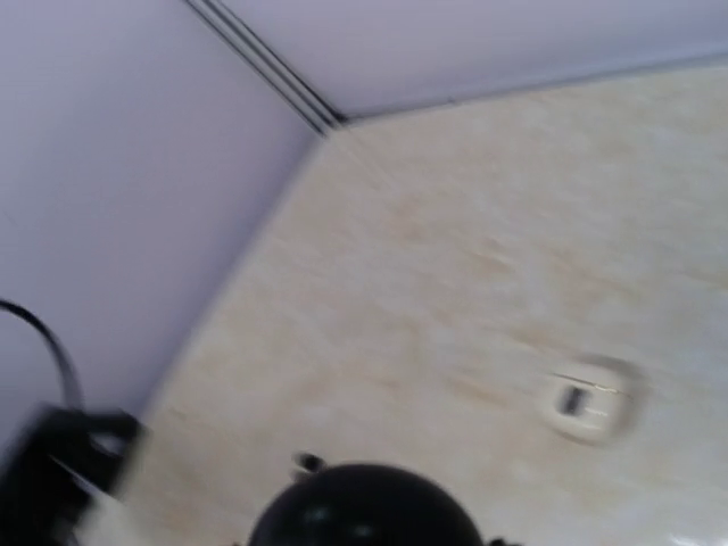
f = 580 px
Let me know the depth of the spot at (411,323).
20.0 in
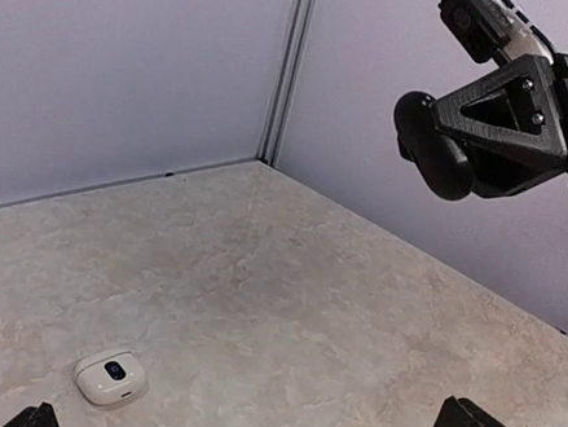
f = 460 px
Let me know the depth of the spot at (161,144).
28.5 in
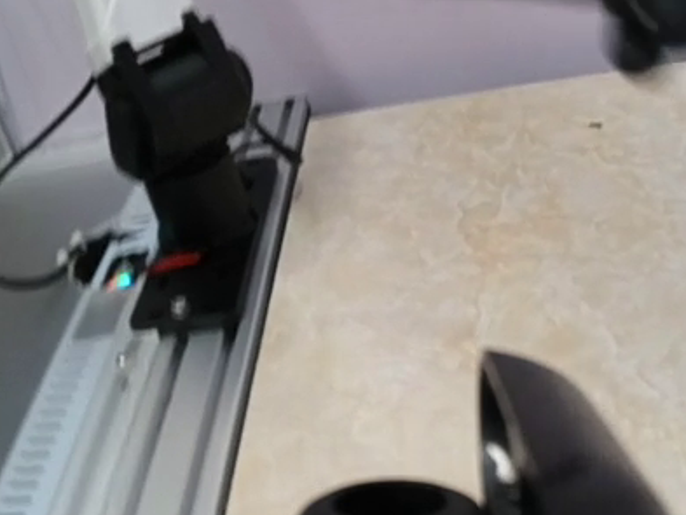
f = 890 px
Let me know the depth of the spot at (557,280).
19.6 in
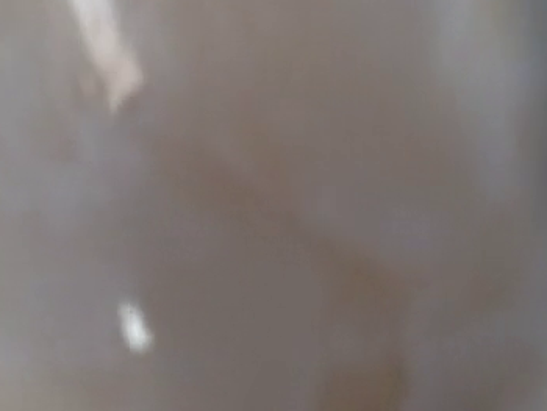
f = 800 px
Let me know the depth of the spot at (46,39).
2.4 in
